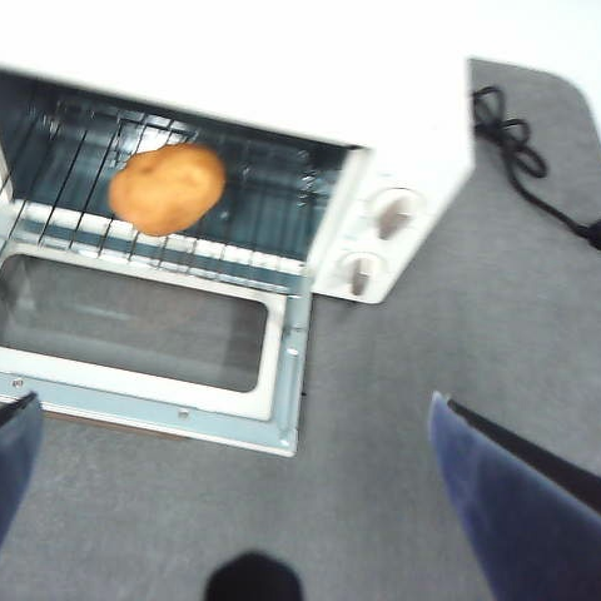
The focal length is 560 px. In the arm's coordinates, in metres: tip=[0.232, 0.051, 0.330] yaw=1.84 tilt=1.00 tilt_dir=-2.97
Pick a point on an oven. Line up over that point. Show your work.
Oven: at (210, 63)
Spot straight below the gripper: below the image
Error right in the image ~ -0.011 m
Error up in the image ~ 0.281 m
Image right, in the arm's axes = (cos(yaw), sin(yaw)) = (cos(1.84), sin(1.84)) = (-0.266, 0.964)
Image up, in the arm's axes = (-sin(yaw), cos(yaw)) = (-0.964, -0.266)
Move = error right * image right + error up * image up = -0.011 * (-0.266, 0.964) + 0.281 * (-0.964, -0.266) = (-0.268, -0.085) m
New position = tip + move = (0.232, 0.051) + (-0.268, -0.085) = (-0.036, -0.034) m
Distance to move = sqrt((-0.268)**2 + (-0.085)**2) = 0.281 m
Lined up already (within 0.02 m)? 0.281 >= 0.02, so no
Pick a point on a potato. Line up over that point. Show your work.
Potato: at (167, 188)
Spot straight below the gripper: below the image
Error right in the image ~ -0.031 m
Error up in the image ~ 0.243 m
Image right, in the arm's axes = (cos(yaw), sin(yaw)) = (cos(1.84), sin(1.84)) = (-0.266, 0.964)
Image up, in the arm's axes = (-sin(yaw), cos(yaw)) = (-0.964, -0.266)
Move = error right * image right + error up * image up = -0.031 * (-0.266, 0.964) + 0.243 * (-0.964, -0.266) = (-0.226, -0.095) m
New position = tip + move = (0.232, 0.051) + (-0.226, -0.095) = (0.006, -0.044) m
Distance to move = sqrt((-0.226)**2 + (-0.095)**2) = 0.245 m
Lined up already (within 0.02 m)? 0.245 >= 0.02, so no
